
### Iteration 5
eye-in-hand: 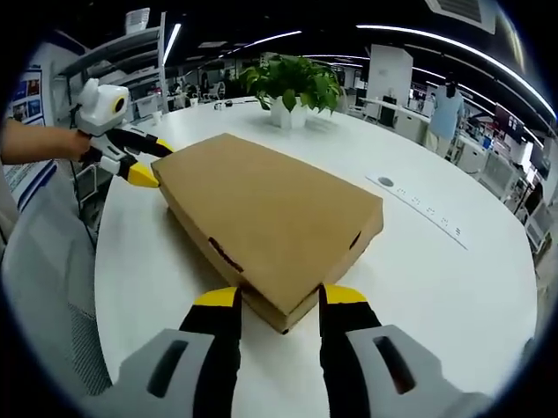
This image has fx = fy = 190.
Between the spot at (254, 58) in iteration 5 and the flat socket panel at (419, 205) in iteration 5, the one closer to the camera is the flat socket panel at (419, 205) in iteration 5.

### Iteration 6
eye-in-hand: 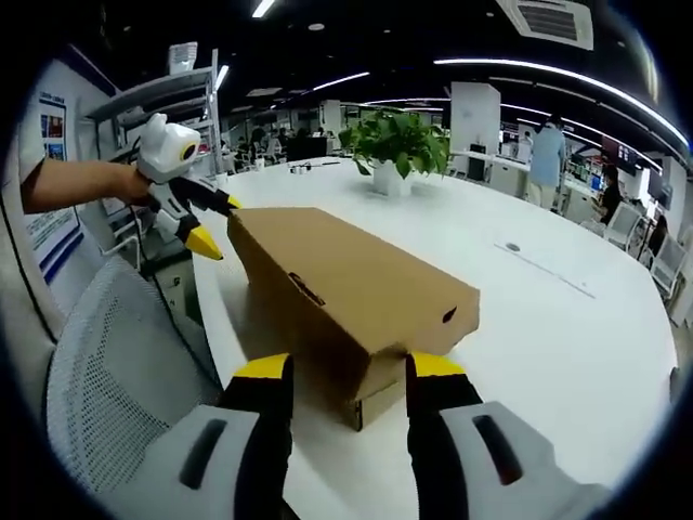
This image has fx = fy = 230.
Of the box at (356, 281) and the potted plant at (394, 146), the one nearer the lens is the box.
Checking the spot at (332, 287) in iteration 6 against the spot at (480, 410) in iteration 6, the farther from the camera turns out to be the spot at (332, 287) in iteration 6.

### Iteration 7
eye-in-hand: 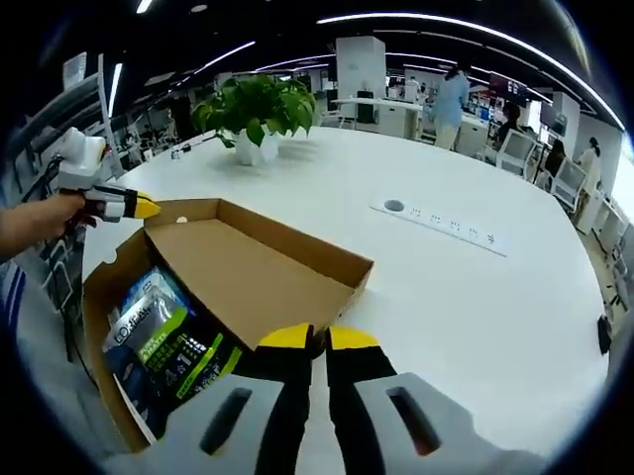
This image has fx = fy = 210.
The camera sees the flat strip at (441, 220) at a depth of 0.35 meters.
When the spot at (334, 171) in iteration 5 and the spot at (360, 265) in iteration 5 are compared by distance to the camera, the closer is the spot at (360, 265) in iteration 5.

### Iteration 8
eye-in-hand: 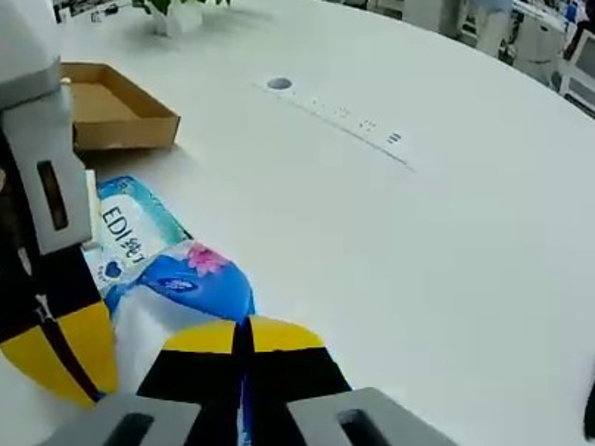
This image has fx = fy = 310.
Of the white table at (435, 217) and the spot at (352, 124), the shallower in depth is the white table at (435, 217).
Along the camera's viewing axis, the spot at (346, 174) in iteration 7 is 0.51 meters out.
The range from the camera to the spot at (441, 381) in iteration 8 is 0.21 meters.
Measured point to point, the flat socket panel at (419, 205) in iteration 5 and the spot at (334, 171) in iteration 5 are 0.21 meters apart.
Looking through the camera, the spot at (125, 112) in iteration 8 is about 0.39 meters away.
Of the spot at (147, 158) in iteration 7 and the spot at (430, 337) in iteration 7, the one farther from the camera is the spot at (147, 158) in iteration 7.
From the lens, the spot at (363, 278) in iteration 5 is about 0.20 meters away.
